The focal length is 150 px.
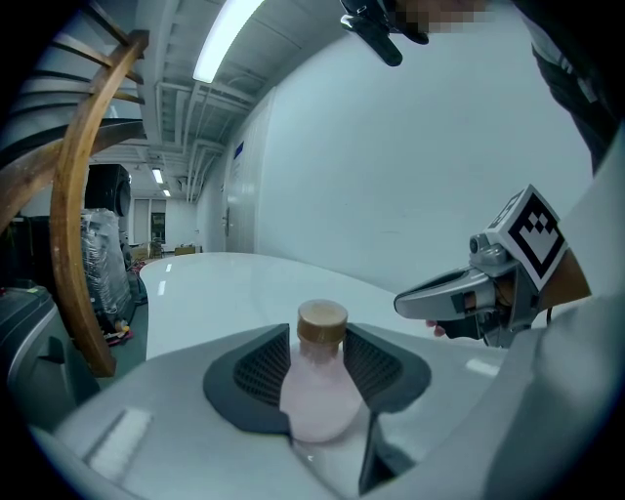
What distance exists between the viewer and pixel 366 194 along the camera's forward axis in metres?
0.44

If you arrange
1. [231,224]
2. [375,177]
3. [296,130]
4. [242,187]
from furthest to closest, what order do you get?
[231,224] → [242,187] → [296,130] → [375,177]

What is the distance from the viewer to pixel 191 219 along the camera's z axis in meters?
3.66

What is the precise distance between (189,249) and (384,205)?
4.54 meters

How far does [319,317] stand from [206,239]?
12.104ft

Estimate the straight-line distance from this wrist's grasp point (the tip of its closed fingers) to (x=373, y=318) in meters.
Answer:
0.19

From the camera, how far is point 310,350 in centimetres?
8.4

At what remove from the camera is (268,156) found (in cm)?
86.4

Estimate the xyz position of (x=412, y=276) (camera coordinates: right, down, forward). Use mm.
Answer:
(271, 69, 362)

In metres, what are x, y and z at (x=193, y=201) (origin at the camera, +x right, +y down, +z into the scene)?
(-3.641, -1.524, 3.648)

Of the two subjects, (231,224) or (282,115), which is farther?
(231,224)

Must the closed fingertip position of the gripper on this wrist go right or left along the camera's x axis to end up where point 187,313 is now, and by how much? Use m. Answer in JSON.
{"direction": "left", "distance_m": 0.235}

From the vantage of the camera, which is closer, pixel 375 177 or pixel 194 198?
pixel 375 177

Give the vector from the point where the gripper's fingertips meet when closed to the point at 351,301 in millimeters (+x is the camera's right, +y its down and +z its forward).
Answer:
(76, 60, 214)

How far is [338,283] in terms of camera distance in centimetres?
43.1

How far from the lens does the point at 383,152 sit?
39.1 cm

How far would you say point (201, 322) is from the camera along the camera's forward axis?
196 millimetres

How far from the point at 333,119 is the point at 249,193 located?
821mm

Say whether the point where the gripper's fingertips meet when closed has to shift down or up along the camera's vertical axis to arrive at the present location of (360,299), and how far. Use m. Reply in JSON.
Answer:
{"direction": "down", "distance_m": 0.059}

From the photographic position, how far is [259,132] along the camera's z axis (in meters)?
0.96

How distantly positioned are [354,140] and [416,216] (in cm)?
34.9

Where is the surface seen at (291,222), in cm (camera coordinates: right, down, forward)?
(-11.1, -14.5, 71.2)

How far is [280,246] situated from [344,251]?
39.1 cm

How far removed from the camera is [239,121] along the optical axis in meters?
1.34

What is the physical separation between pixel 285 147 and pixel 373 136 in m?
0.53

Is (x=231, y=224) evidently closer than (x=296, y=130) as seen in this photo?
No

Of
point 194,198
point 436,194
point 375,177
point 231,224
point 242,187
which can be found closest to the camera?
point 436,194
